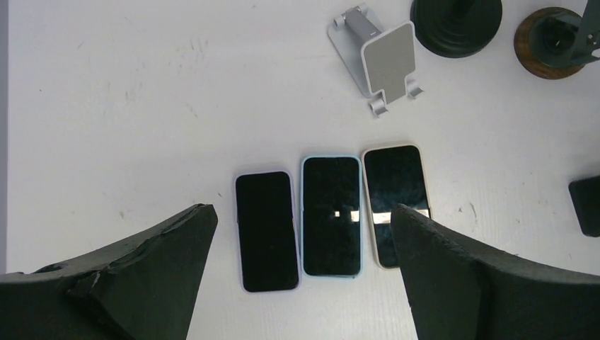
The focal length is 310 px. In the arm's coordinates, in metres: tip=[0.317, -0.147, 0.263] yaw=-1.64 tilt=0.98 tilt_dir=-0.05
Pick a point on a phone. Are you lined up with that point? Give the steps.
Phone: pixel (263, 189)
Where the gripper would land if lowered straight down: (309, 208)
Offset right in the image ~ -0.058 m
Offset up in the image ~ 0.024 m
Image right, in the arm's axes = (cos(yaw), sin(yaw)) = (cos(-1.64), sin(-1.64)) = (-0.069, -0.998)
Image up, in the arm's axes = (-sin(yaw), cos(yaw)) = (0.998, -0.069)
Move = offset right * image right + offset up * image up = -0.058 * (-0.069, -0.998) + 0.024 * (0.998, -0.069) = (0.028, 0.056) m
Goal = tip + move = (0.317, -0.147) + (0.028, 0.056) = (0.345, -0.091) m
Distance to move = sqrt(0.028**2 + 0.056**2) = 0.063 m
Lined up (within 0.02 m)? 0.063 >= 0.02, so no
